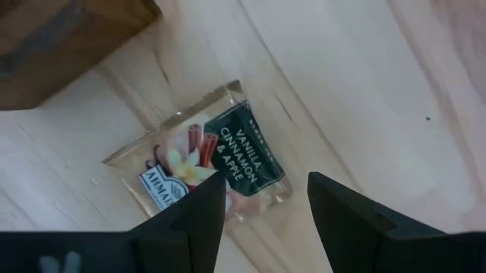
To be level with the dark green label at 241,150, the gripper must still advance 1.7 cm.
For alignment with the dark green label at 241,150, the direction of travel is left.
